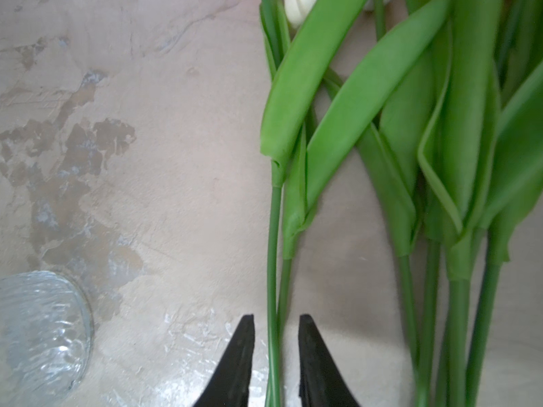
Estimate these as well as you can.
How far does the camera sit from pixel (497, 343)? 4.1 inches
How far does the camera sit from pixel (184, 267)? 5.6 inches
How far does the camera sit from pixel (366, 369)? 4.5 inches
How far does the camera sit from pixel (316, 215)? 5.0 inches
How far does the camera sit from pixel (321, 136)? 4.3 inches
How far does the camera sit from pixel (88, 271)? 6.3 inches
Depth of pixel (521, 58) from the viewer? 3.5 inches
